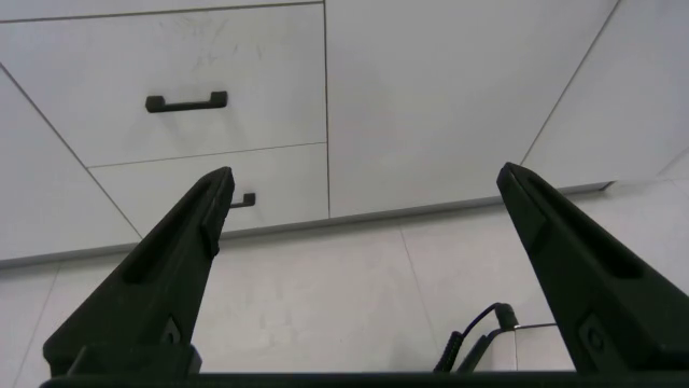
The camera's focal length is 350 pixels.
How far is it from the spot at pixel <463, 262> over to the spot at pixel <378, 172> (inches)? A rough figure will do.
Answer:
approx 13 inches
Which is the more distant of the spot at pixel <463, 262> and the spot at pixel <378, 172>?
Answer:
I'd go with the spot at pixel <463, 262>.
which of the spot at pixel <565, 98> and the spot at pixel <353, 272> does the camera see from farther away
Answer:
It would be the spot at pixel <353, 272>.
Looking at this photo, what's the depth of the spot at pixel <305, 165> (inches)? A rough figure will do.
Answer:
Estimated at 24 inches.
